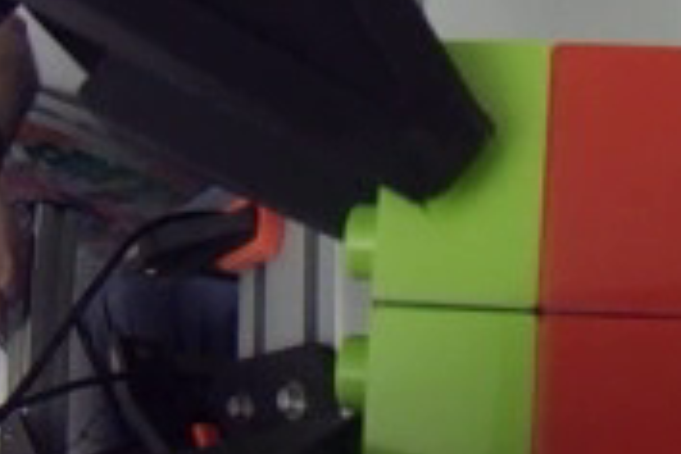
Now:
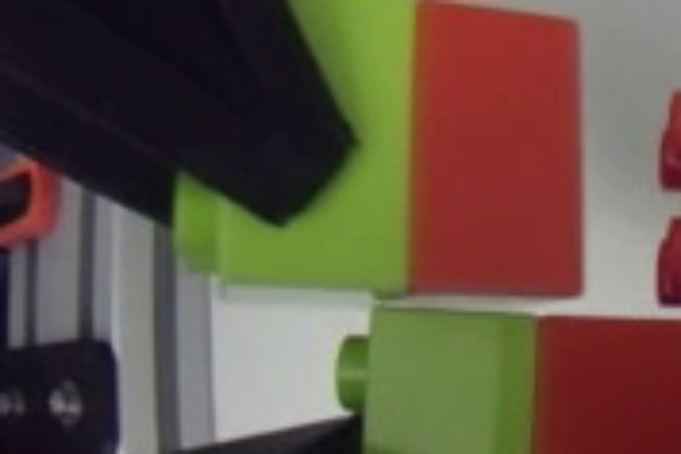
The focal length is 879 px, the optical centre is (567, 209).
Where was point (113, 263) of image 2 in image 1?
[336, 281]
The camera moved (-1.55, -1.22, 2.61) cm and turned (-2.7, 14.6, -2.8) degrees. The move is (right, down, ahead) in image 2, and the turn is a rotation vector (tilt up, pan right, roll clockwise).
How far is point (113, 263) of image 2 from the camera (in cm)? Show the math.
In image 1: (336, 281)
Lens distortion: too large to triangulate
Estimated depth ≈ 24.5 cm
